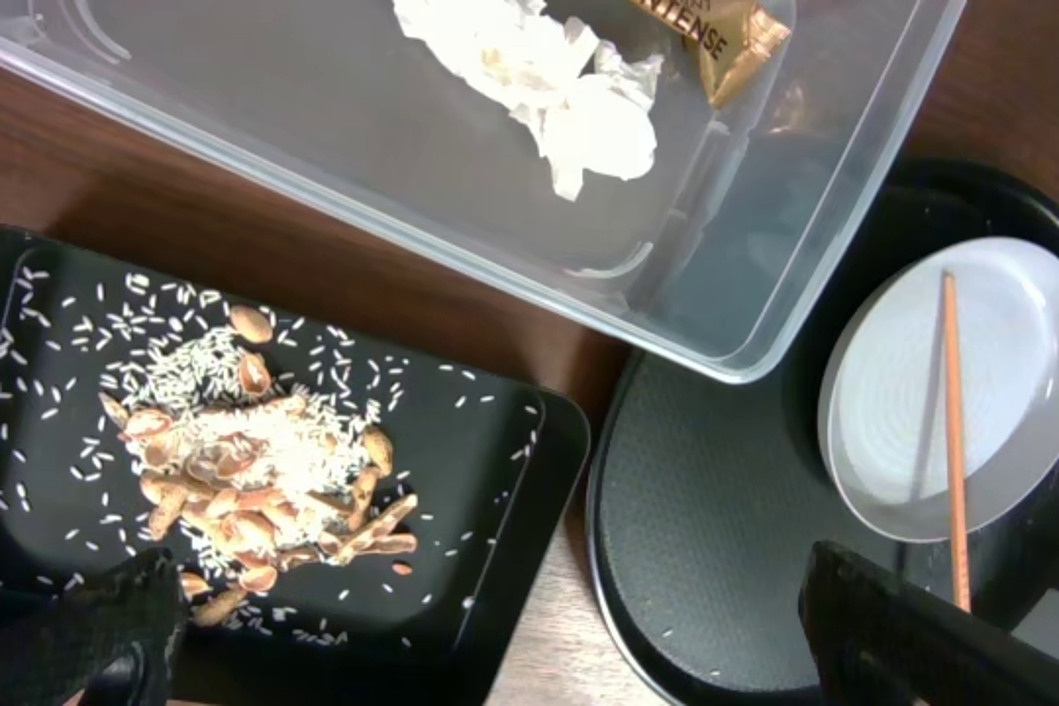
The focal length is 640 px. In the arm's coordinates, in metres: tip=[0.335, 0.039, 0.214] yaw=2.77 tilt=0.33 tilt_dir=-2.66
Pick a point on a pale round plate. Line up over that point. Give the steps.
Pale round plate: at (1026, 322)
Spot straight below the gripper: (395, 327)
Offset right in the image: about 0.382 m
Offset up in the image: about -0.006 m
Image right, in the arm's axes = (cos(yaw), sin(yaw)) = (cos(2.77), sin(2.77)) = (-0.932, 0.363)
Image up, in the arm's axes = (-sin(yaw), cos(yaw)) = (-0.363, -0.932)
Move = offset right * image right + offset up * image up = 0.382 * (-0.932, 0.363) + (-0.006) * (-0.363, -0.932) = (-0.354, 0.144) m
New position = tip + move = (0.335, 0.039) + (-0.354, 0.144) = (-0.019, 0.183) m
Distance to move = sqrt((-0.354)^2 + 0.144^2) = 0.382 m
Lined up already (within 0.02 m)? 0.382 >= 0.02, so no
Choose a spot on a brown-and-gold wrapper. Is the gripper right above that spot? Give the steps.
Brown-and-gold wrapper: at (734, 36)
Spot straight below the gripper: (395, 327)
Offset right in the image: about 0.150 m
Offset up in the image: about 0.133 m
Image right, in the arm's axes = (cos(yaw), sin(yaw)) = (cos(2.77), sin(2.77)) = (-0.932, 0.363)
Image up, in the arm's axes = (-sin(yaw), cos(yaw)) = (-0.363, -0.932)
Move = offset right * image right + offset up * image up = 0.150 * (-0.932, 0.363) + 0.133 * (-0.363, -0.932) = (-0.188, -0.070) m
New position = tip + move = (0.335, 0.039) + (-0.188, -0.070) = (0.147, -0.031) m
Distance to move = sqrt((-0.188)^2 + (-0.070)^2) = 0.201 m
Lined up (within 0.02 m)? 0.201 >= 0.02, so no
